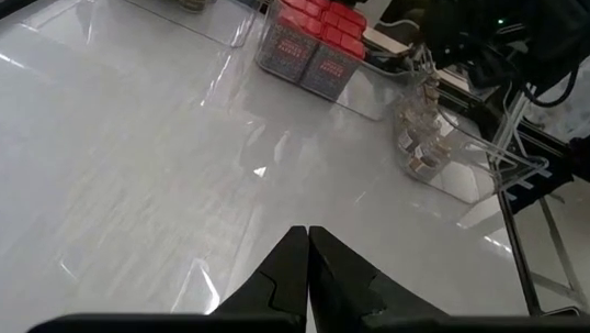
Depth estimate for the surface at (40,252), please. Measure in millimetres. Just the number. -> 263
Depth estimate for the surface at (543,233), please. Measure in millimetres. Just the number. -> 2059
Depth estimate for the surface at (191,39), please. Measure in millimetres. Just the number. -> 512
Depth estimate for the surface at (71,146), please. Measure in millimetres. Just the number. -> 329
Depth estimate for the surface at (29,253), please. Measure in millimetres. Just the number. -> 259
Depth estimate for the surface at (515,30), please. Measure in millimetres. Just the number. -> 475
